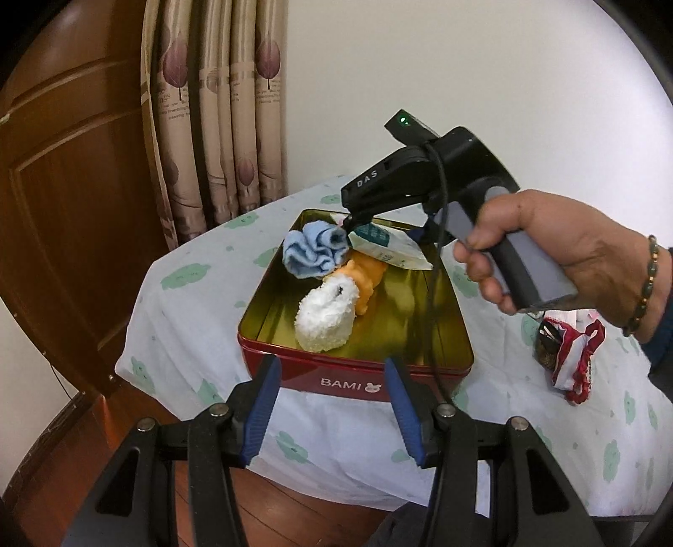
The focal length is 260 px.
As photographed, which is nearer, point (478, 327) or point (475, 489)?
point (475, 489)

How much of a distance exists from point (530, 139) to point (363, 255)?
52.8cm

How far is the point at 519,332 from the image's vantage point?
0.269 m

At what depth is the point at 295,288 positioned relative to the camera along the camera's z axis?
11.20 inches

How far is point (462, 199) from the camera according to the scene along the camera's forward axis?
17.3 cm

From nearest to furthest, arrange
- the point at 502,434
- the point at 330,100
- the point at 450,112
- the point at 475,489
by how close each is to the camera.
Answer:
the point at 475,489, the point at 502,434, the point at 450,112, the point at 330,100

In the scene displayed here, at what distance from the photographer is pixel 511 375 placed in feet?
0.718

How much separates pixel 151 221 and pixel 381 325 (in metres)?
0.741

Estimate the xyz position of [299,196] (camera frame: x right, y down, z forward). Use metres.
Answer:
(-0.070, -0.194, 0.517)

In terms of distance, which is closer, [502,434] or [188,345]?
[502,434]

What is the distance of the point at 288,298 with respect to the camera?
0.899 ft

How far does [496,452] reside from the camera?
60 mm

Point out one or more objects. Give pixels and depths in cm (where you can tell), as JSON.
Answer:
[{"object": "brown wooden door", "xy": [63, 202]}, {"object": "red tin", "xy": [353, 378], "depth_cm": 17.6}, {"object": "beige curtain", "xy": [219, 105], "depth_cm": 50.8}, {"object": "bunched blue fluffy cloth", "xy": [311, 256], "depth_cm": 24.4}, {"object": "desk", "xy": [176, 319], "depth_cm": 25.0}]

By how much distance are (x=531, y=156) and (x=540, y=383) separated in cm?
50.3

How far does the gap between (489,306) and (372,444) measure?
242 mm

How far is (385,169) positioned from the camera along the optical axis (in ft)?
0.605

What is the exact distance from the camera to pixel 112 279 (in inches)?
22.28

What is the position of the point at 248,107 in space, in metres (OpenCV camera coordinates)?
(-0.237, -0.511, 0.569)
